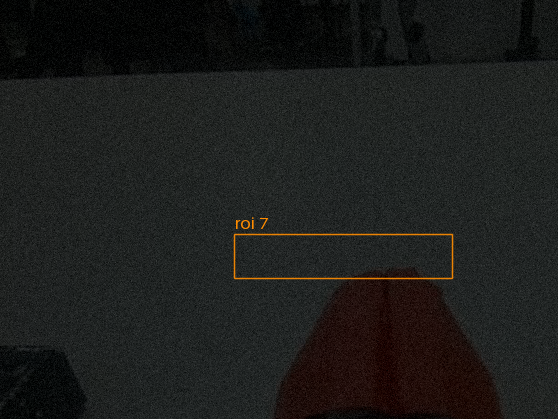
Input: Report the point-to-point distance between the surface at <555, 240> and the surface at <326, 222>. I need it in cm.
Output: 12.1 centimeters.
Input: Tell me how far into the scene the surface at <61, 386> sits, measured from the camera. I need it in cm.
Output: 18.7 centimeters.
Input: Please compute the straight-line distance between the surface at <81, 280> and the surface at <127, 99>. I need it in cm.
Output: 37.7 centimeters.
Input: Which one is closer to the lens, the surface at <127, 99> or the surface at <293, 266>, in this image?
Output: The surface at <293, 266>.
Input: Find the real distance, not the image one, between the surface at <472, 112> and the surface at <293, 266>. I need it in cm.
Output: 27.4 centimeters.
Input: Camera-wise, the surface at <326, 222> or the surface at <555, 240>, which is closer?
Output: The surface at <555, 240>.
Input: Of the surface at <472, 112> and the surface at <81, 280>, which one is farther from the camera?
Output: The surface at <472, 112>.
